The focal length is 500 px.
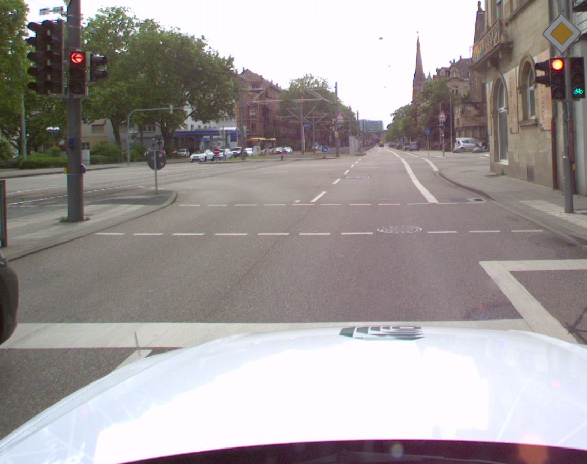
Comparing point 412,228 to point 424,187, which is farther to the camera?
point 424,187

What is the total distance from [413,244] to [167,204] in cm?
765

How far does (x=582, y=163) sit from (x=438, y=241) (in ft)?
21.4

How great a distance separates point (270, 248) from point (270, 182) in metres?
12.7

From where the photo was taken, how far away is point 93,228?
370 inches

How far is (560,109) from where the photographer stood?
38.7ft

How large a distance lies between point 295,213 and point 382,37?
2821cm

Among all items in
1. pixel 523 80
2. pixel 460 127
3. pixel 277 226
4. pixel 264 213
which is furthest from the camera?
pixel 460 127

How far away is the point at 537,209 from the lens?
992 centimetres

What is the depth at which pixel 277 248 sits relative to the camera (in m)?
7.38

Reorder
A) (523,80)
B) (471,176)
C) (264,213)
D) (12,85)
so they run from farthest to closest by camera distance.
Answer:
(12,85), (471,176), (523,80), (264,213)

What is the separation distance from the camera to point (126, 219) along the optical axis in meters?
10.5

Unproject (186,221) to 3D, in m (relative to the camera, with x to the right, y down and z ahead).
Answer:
(-1.97, -0.25, 10.10)

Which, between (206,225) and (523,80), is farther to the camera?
(523,80)

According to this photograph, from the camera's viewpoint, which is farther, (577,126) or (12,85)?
(12,85)

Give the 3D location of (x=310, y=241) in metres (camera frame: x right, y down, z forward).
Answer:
(0.29, 0.13, 7.81)

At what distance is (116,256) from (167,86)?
67.5 m

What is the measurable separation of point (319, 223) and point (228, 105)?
72.3 metres

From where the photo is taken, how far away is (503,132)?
19.5 metres

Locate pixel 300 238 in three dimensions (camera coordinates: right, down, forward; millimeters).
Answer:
(147, 84, 7949)

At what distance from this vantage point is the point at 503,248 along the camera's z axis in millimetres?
6567

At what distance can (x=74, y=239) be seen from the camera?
332 inches

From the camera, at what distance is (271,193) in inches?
611
